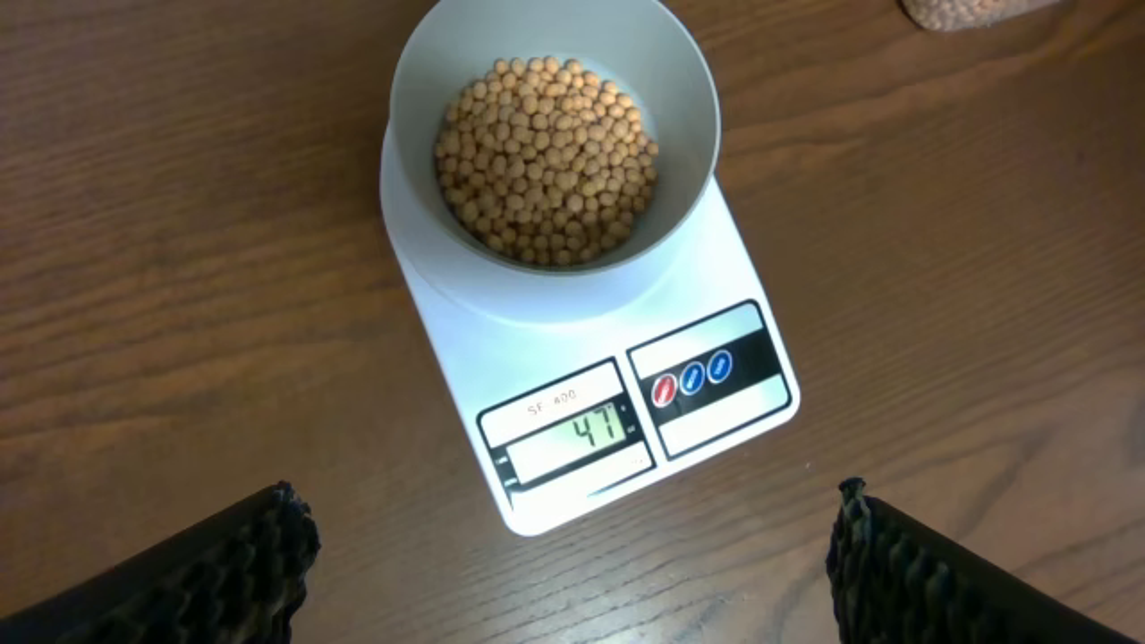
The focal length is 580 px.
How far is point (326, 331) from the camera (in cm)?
27.3
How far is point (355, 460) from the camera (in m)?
0.27
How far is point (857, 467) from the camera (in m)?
0.29
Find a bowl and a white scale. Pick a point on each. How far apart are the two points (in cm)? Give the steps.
Bowl: pixel (627, 36), depth ≈ 23.4 cm
White scale: pixel (618, 372), depth ≈ 26.5 cm
Gap across the image ≈ 13.9 cm
Depth gap = 26.5 - 23.4 = 3.1 cm
Total distance = √(gap across the image² + depth gap²) = √(13.9² + 3.1²) = 14.2 cm
